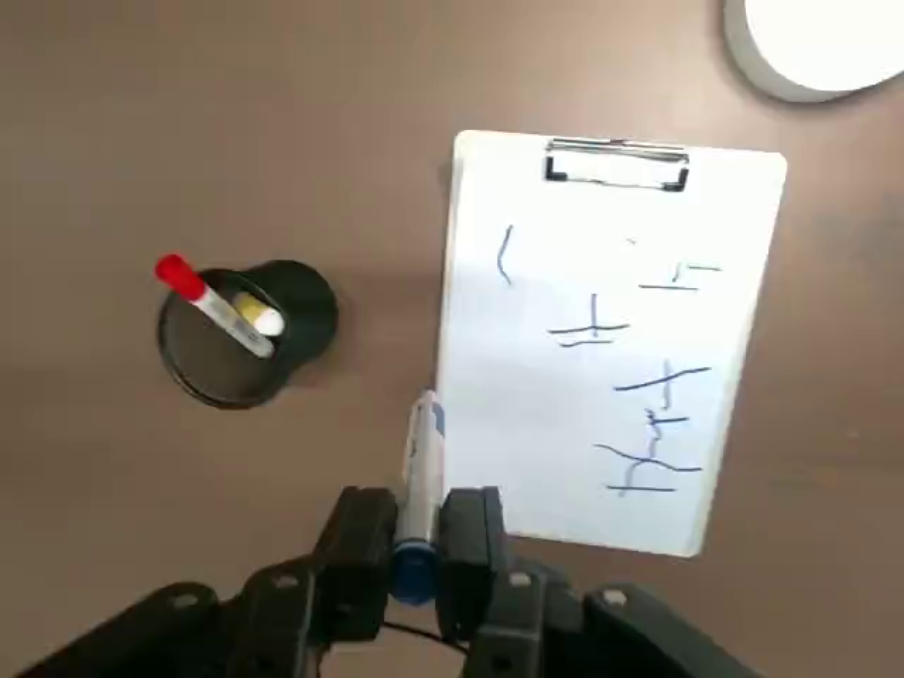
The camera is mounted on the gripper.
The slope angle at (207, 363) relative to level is 6 deg.
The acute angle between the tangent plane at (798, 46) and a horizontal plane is 4 deg.
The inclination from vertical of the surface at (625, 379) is 90 deg.
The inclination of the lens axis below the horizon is 74 deg.
